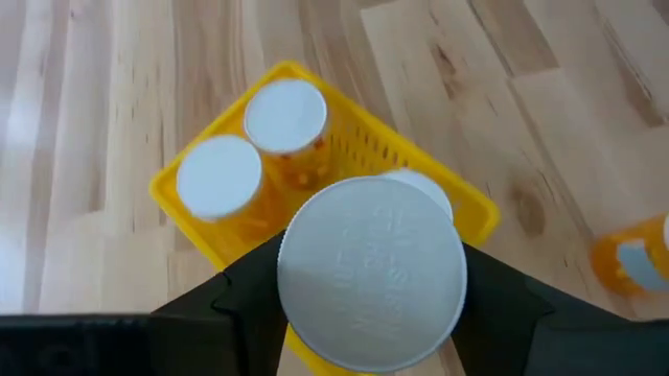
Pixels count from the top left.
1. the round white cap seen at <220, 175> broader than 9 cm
no
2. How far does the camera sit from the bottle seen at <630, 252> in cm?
around 17.3 cm
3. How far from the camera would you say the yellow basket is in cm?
around 20.6 cm
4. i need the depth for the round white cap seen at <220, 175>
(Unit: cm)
around 17.1 cm
